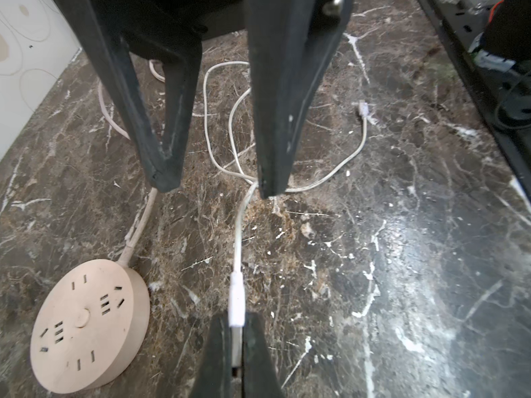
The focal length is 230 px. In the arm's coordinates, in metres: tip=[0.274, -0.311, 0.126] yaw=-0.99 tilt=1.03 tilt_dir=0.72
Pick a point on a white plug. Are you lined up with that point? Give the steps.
White plug: at (237, 298)
Where the gripper would land if it went straight down: (266, 332)
Offset right in the image ≈ 0.004 m
Offset up in the image ≈ 0.007 m
Image right, in the arm's axes = (cos(yaw), sin(yaw)) = (cos(-0.99), sin(-0.99)) = (0.549, -0.836)
Image up, in the arm's axes = (-sin(yaw), cos(yaw)) = (0.836, 0.549)
Move = offset right * image right + offset up * image up = 0.004 * (0.549, -0.836) + 0.007 * (0.836, 0.549) = (0.008, 0.000) m
Target = tip + move = (0.274, -0.311) + (0.008, 0.000) = (0.282, -0.311) m
Length of the move = sqrt(0.008^2 + 0.000^2) = 0.008 m
Lined up (within 0.02 m)? 0.008 < 0.02, so yes
